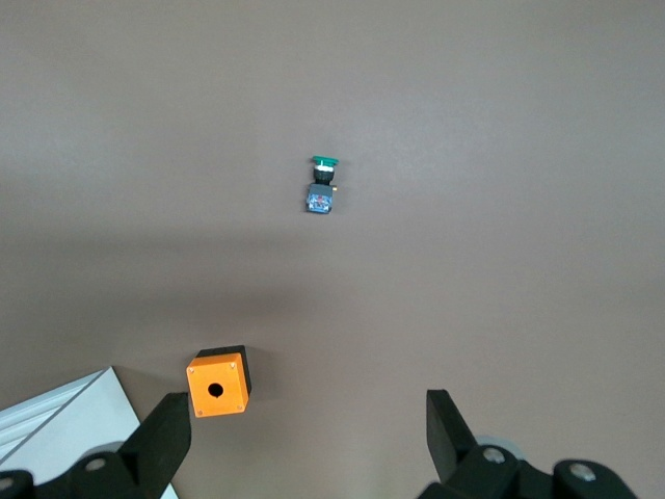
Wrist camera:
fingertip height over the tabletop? 17.5 inches.
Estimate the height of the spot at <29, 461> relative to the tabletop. 8.1 inches.
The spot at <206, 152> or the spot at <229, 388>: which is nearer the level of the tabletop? The spot at <206, 152>.
